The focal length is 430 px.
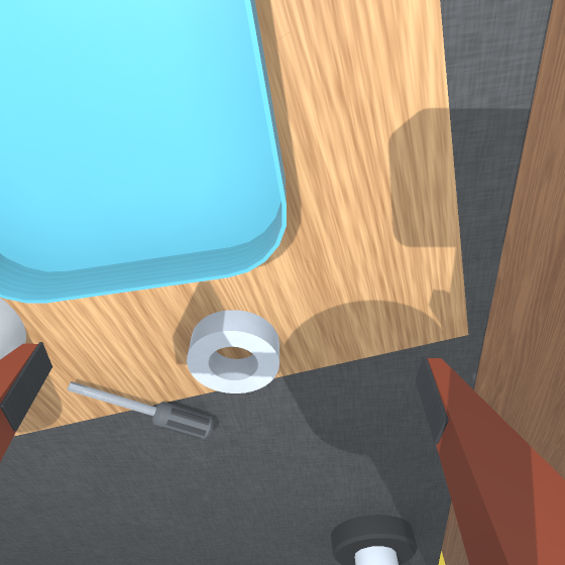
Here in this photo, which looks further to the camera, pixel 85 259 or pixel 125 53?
pixel 85 259

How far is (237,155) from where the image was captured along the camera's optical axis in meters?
0.211

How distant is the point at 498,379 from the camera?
1458 mm

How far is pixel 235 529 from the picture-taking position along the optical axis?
1.537 feet

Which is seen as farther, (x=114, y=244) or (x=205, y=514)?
(x=205, y=514)

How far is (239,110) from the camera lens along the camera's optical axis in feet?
0.648

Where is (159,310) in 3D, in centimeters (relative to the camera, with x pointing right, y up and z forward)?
(-7.8, -1.8, 27.5)

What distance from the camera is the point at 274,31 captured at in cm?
18.1

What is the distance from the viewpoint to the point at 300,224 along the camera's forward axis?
0.780 feet

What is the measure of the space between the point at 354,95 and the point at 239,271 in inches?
3.92

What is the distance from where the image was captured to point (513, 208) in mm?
1064

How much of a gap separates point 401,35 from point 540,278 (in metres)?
1.216

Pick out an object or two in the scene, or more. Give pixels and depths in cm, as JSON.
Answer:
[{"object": "tray", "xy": [133, 146], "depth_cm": 20.7}, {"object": "screwdriver", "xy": [160, 414], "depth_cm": 31.7}]

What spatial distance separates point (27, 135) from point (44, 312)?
0.384 ft

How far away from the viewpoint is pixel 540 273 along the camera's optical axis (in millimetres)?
1188

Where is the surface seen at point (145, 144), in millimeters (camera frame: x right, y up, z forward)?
(-65, 66, 207)

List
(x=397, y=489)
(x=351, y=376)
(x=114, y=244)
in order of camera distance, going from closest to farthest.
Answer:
(x=114, y=244) → (x=351, y=376) → (x=397, y=489)

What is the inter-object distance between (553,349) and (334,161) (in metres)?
1.449
